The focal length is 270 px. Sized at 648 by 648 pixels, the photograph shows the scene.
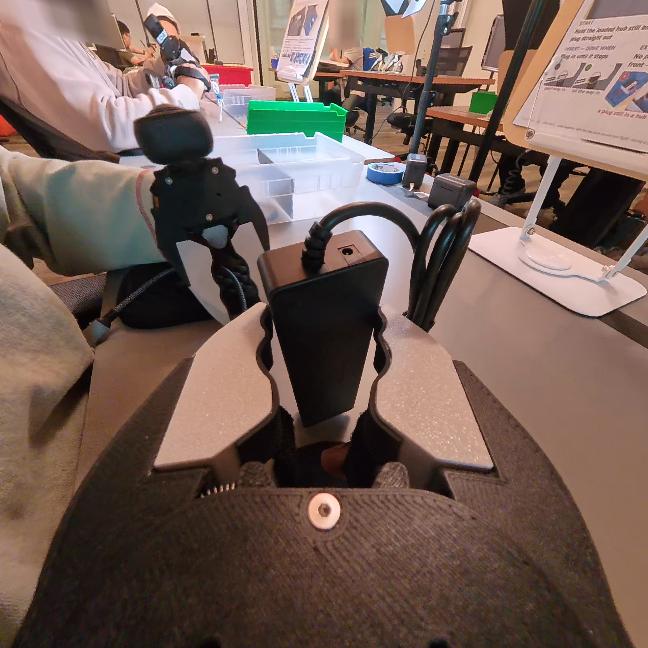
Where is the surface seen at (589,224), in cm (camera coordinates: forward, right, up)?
(156.5, 152.6, 57.0)

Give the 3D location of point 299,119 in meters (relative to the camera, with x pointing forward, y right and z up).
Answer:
(0.789, -0.070, 0.593)

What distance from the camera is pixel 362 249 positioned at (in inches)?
3.85

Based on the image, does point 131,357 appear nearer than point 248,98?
Yes

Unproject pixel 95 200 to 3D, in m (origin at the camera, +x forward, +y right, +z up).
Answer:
(0.298, -0.250, 0.135)

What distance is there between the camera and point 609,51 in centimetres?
31.3

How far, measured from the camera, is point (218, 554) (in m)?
0.04

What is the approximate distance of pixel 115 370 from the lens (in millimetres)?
260

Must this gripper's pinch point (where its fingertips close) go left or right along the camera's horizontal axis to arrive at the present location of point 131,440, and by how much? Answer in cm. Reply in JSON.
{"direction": "left", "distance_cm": 4.6}

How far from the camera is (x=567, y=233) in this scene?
65.56 inches

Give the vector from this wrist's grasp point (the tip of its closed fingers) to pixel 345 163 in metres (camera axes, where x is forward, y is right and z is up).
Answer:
(0.330, 0.038, 0.272)

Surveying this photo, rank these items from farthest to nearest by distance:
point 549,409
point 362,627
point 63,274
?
point 63,274, point 549,409, point 362,627

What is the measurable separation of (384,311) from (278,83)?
650.8 centimetres

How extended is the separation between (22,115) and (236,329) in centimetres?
110.6

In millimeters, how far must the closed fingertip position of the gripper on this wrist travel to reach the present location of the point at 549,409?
252

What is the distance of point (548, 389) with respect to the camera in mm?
267

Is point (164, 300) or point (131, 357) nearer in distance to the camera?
point (131, 357)

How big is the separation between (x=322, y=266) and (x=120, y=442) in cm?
7.4

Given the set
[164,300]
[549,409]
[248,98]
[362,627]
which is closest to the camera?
[362,627]

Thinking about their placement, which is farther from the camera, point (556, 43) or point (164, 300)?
point (556, 43)

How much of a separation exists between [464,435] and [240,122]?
1.45 meters

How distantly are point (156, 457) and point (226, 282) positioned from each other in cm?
28.2

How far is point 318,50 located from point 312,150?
22.20 inches

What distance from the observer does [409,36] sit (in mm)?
2122

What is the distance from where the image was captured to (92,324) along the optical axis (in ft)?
0.93

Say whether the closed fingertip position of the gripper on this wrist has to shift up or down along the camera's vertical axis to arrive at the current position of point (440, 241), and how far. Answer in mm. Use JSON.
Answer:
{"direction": "up", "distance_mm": 23}

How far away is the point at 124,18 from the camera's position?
4008 millimetres
